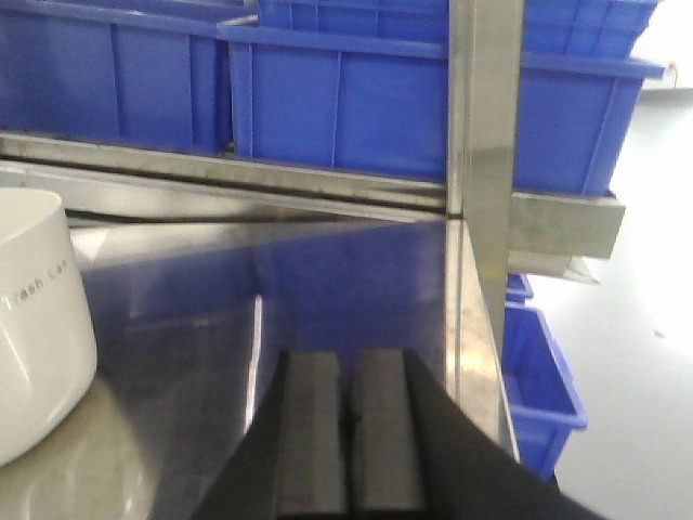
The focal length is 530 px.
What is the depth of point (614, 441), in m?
1.190
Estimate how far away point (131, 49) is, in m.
0.637
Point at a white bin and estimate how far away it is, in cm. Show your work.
Pixel: (33, 336)
Endpoints: (48, 191), (48, 433)
Apparent span = 433 - 191 = 242 px
True span ≈ 13.3 cm
Distance = focal length · true span / apparent span = 530 · 13.3 / 242 = 29.1 cm
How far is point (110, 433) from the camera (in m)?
0.289
